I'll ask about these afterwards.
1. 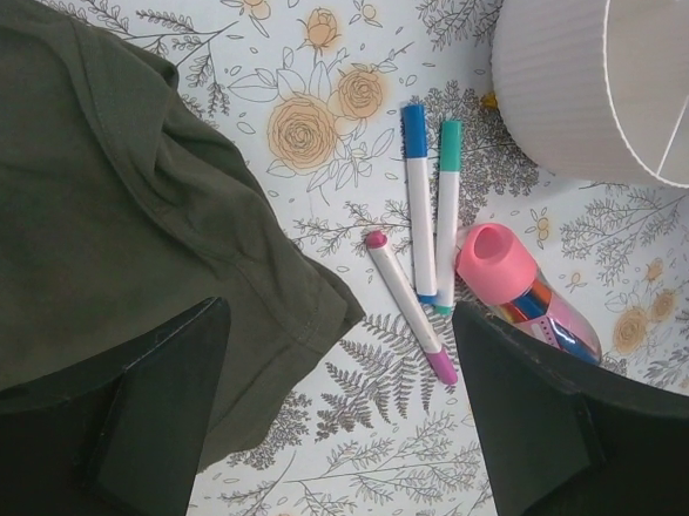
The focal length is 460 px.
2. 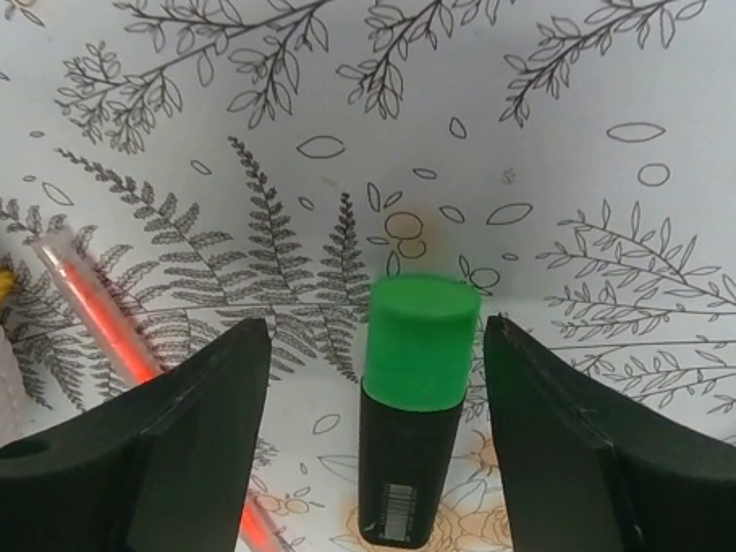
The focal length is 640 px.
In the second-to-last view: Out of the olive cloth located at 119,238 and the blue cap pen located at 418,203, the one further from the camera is the blue cap pen.
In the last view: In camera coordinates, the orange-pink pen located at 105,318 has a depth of 6.7 inches.
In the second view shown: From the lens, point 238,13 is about 4.9 inches away.
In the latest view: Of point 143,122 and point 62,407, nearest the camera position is point 143,122.
